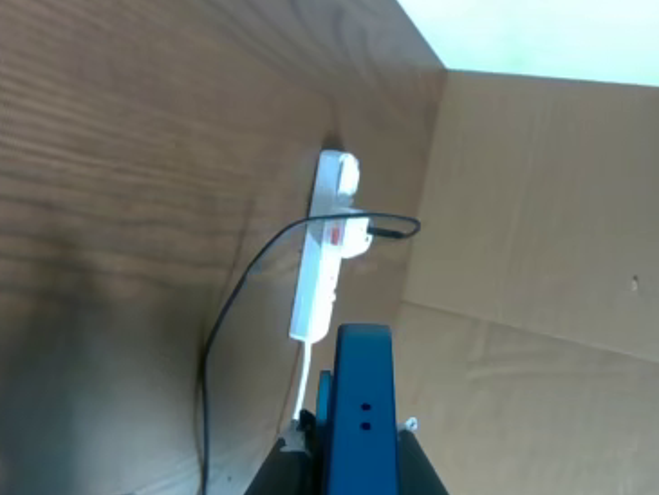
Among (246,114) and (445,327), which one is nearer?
(246,114)

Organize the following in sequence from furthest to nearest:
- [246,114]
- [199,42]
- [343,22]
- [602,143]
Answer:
[602,143], [343,22], [246,114], [199,42]

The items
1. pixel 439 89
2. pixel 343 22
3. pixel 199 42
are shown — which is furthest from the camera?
pixel 439 89

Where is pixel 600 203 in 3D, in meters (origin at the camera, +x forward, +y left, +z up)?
(0.901, -0.424, 0.069)

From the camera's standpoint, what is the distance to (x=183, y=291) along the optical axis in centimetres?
45.1

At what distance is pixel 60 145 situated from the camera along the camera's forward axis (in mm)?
324

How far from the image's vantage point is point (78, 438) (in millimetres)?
379

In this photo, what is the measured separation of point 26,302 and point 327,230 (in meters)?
0.33

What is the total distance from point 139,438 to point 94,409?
62mm

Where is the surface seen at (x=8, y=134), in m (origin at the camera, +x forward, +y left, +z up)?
(0.294, 0.158, 0.056)

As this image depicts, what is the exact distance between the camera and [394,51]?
2.509 feet

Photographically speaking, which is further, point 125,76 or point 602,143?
point 602,143

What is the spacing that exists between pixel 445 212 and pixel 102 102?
0.74m

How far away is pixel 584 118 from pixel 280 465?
3.146 ft

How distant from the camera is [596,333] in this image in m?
0.90

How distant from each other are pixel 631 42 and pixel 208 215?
1.928ft

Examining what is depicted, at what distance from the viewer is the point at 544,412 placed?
36.50 inches

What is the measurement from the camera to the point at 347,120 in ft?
2.21

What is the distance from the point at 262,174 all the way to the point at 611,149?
627mm

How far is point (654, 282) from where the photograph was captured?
0.87 metres

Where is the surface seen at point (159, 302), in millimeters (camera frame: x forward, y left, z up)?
(429, 122, -40)

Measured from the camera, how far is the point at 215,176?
462 mm

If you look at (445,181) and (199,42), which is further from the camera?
(445,181)
